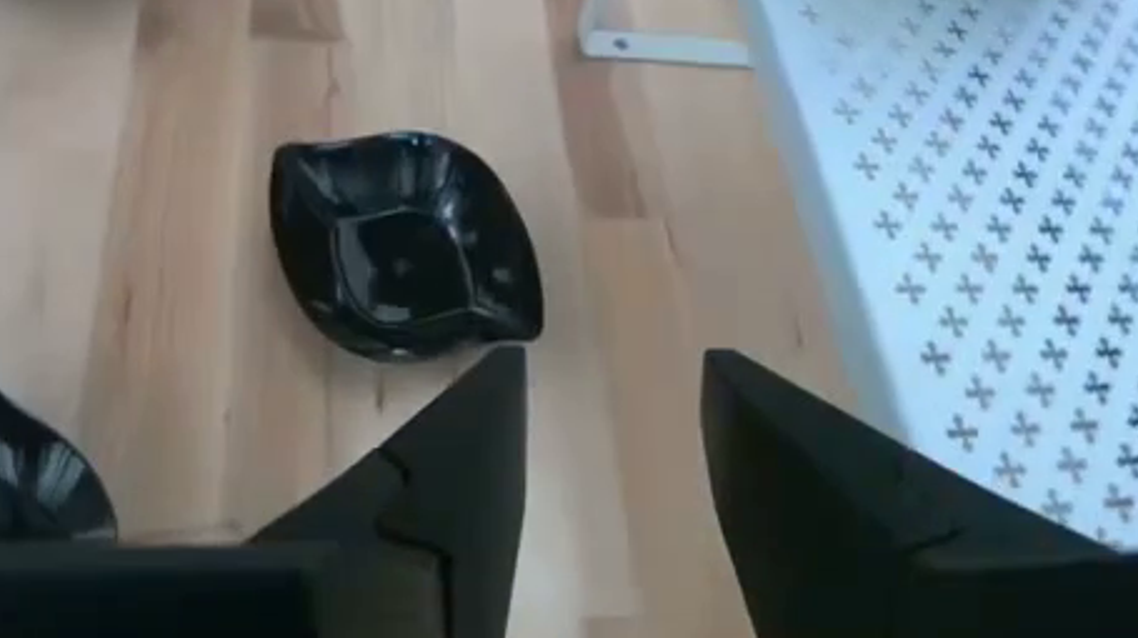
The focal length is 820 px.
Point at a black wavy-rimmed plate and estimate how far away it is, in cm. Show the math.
Pixel: (406, 253)
Opposite edges: (281, 261), (527, 231)
Size in the image = sqrt((527 - 281)**2 + (261 - 231)**2) = 248 px
True size ~ 8.5 cm
Distance from the camera = focal length * true size / size in the image = 820 * 8.5 / 248 = 28.1 cm
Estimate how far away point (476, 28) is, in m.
0.371
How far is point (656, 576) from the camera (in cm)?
27.3
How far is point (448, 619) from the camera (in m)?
0.061
